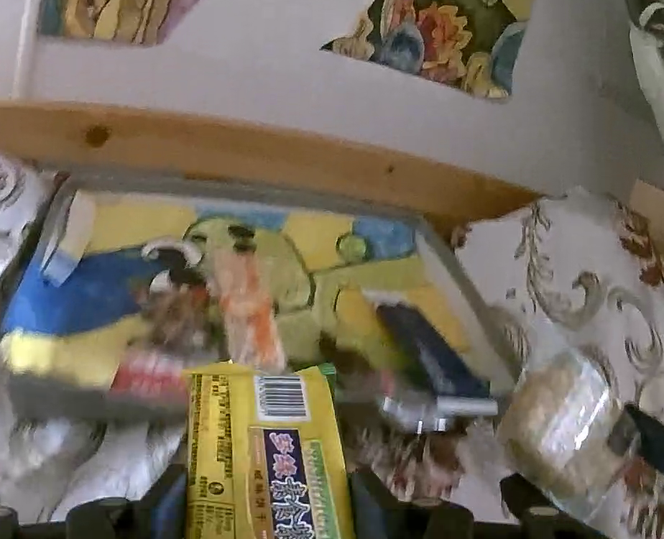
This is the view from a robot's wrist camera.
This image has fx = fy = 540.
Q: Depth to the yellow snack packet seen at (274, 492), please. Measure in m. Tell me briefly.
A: 0.129 m.
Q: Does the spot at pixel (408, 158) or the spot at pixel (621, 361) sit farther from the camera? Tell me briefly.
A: The spot at pixel (408, 158) is further.
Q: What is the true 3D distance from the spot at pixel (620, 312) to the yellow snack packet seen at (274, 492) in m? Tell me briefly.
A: It comes to 0.362 m.
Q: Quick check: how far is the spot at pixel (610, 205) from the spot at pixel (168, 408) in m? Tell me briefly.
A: Straight line: 0.455 m.
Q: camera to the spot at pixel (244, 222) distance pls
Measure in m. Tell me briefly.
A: It's roughly 0.490 m from the lens.
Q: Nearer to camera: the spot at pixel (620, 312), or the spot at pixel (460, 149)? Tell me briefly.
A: The spot at pixel (620, 312) is closer.
